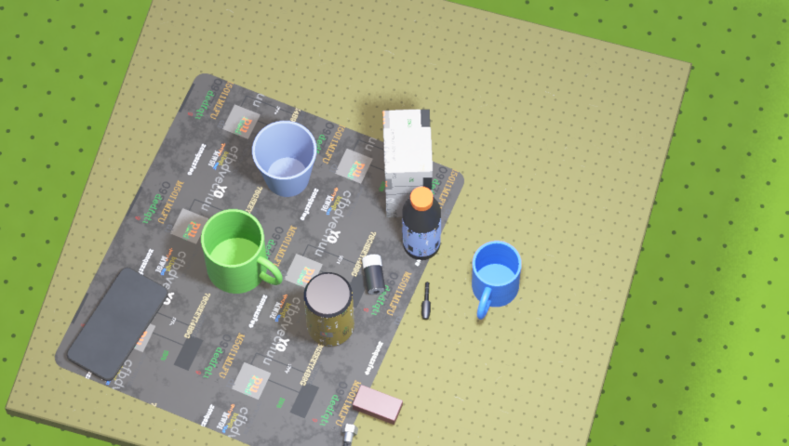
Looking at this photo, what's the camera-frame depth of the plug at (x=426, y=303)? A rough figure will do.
About 13 ft
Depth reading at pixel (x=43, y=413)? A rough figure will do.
About 13 ft
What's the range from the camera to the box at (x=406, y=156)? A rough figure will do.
About 13 ft
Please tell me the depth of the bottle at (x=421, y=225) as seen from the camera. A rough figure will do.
About 13 ft
